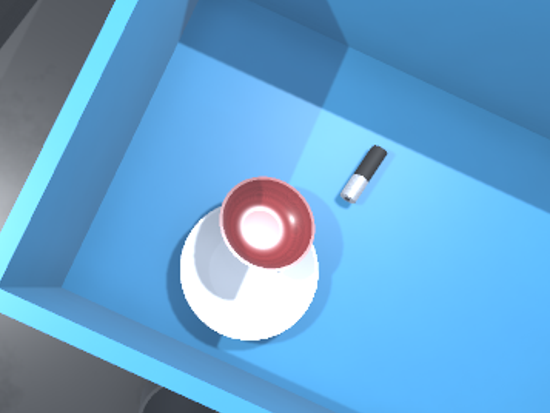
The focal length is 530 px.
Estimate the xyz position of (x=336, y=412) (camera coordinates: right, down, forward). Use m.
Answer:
(0.063, 0.216, 0.559)

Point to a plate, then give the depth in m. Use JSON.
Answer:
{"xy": [242, 288], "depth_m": 0.553}

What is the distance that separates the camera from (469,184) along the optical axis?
0.629 metres

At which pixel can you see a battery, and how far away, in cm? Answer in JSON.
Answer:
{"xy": [364, 174], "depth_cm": 58.5}

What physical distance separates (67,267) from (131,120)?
0.525 feet

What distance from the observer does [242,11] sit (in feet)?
1.982

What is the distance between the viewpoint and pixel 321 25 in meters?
0.605

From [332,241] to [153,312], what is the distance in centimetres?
20.6

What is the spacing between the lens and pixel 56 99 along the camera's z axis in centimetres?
54.8

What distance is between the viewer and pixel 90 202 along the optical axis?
1.574 feet

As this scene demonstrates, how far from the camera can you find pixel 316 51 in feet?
2.019

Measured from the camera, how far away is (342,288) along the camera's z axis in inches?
22.85

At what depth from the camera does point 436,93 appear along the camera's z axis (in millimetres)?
638

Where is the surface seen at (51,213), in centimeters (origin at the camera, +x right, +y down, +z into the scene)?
(-16.1, 0.4, 36.2)
